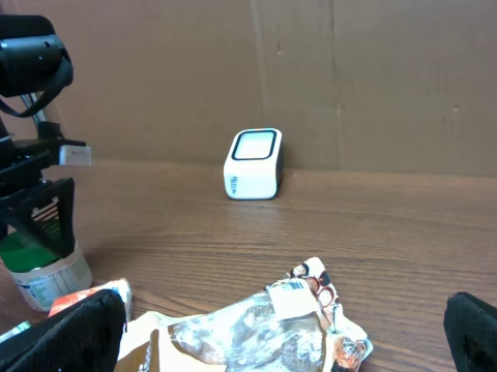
1. tool tip to the green lid, distance please
Reply in plain English.
Straight-line range from the fingertips to the green lid: 14.0 inches.
2. Lateral shift needed to align the end effector with the white printed label at (293, 299)? Use a full sentence.
The TCP must translate sideways to align with the white printed label at (293, 299), by 0.2 inches to the right.
3. Give the along-axis distance from the fingertip plane to the white printed label at (293, 299). Use a full sentence.
Counting only the direction the gripper points, the white printed label at (293, 299) is ahead of the jaw tips by 6.5 inches.
